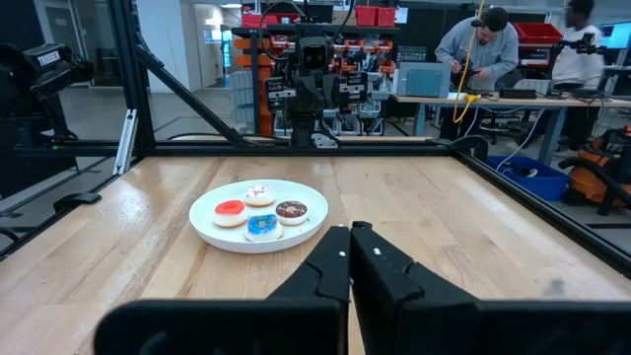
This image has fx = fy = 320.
camera depth of pixel (355, 31) (meters) = 2.01
depth order pixel (375, 127) vs pixel (181, 177) - farther = pixel (375, 127)
pixel (357, 114) distance from lens (meters) = 2.20
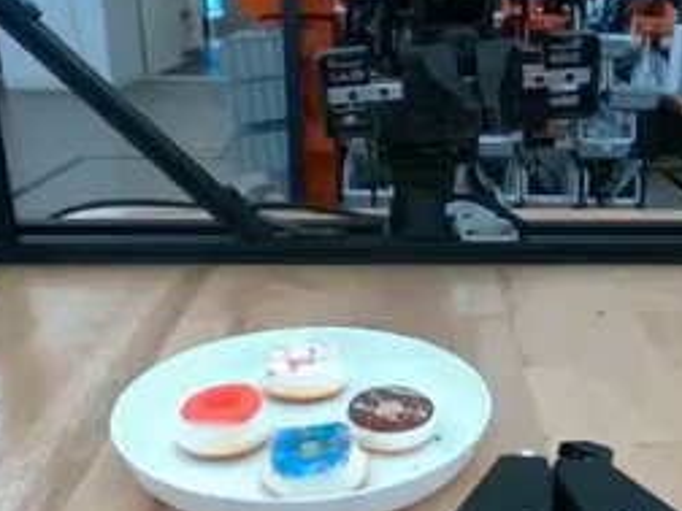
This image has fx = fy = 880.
camera depth of pixel (361, 355) (meters) = 0.51
depth order pixel (277, 231) vs pixel (282, 152) - farther = pixel (282, 152)
pixel (534, 9) distance from lens (meters) = 2.12
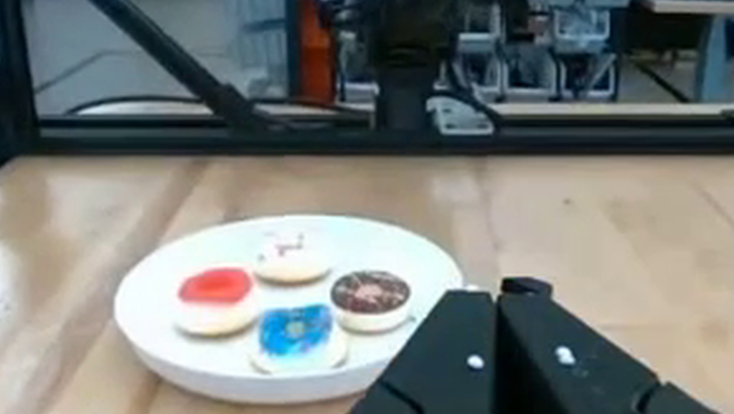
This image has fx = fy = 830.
camera depth of pixel (661, 412) (meters) = 0.07
depth order pixel (699, 379) vs pixel (448, 242) - farther = pixel (448, 242)
pixel (212, 372) distance from lens (meters) = 0.39
